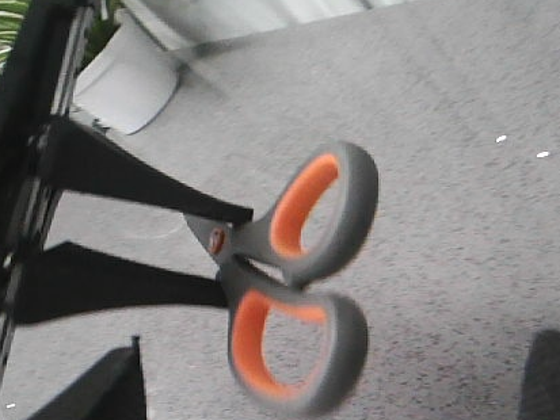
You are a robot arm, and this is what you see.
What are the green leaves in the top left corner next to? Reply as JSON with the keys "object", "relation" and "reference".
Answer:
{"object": "green leaves", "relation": "next to", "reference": "white container"}
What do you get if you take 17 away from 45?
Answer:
Taking 17 away from 45 leaves 28.
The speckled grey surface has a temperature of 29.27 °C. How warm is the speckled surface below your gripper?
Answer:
The speckled surface is at 29.27 °C.
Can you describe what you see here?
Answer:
A black gripper is holding a pair of grey and orange scissors above a speckled grey surface, with green leaves and a white container in the top left corner.
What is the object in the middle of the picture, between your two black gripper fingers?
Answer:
It is a pair of scissors with grey and orange handles.
What's the distance from my viewpoint to the surface at (0, 233)? Use cm. Digits only.
Answer:
23.8
